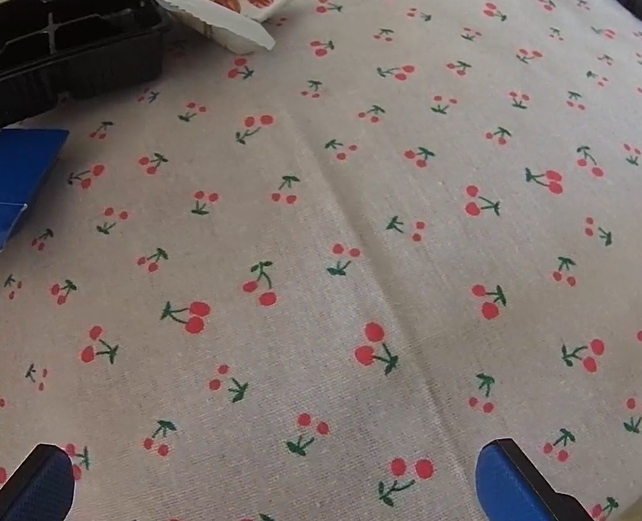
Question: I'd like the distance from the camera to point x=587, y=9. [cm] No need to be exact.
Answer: 25 cm.

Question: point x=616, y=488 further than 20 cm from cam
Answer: No.

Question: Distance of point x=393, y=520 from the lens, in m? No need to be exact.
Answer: 0.12 m.

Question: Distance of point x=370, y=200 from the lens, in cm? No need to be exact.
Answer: 18 cm.

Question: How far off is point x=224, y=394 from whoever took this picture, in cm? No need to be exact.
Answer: 14 cm.

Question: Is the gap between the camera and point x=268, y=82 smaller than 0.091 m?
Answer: No.

